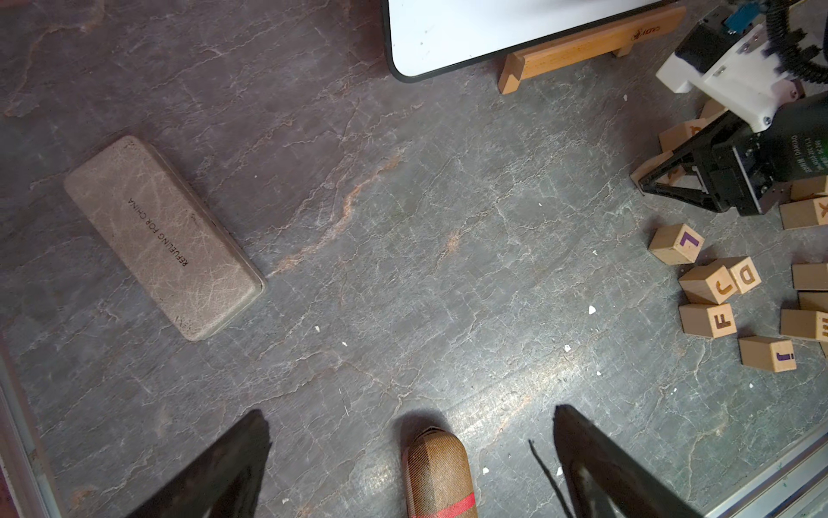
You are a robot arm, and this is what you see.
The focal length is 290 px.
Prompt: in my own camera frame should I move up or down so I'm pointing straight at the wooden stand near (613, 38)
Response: up

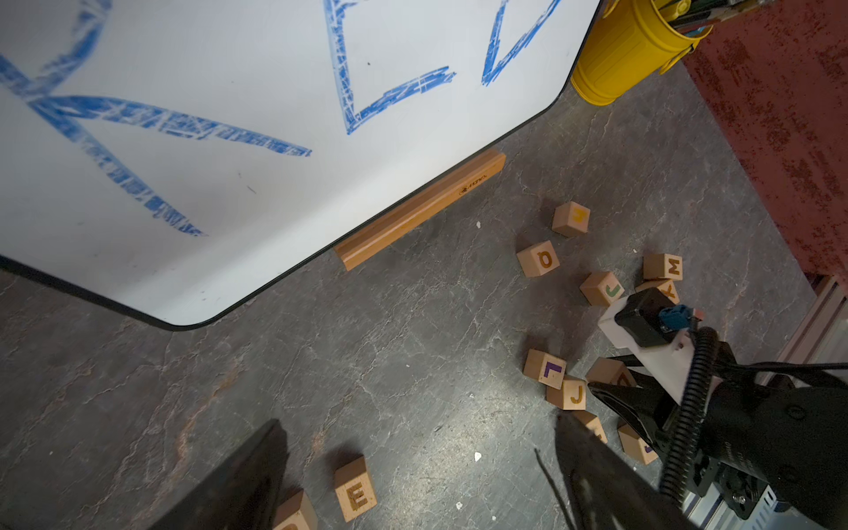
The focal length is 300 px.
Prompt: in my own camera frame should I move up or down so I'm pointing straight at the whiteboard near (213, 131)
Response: up

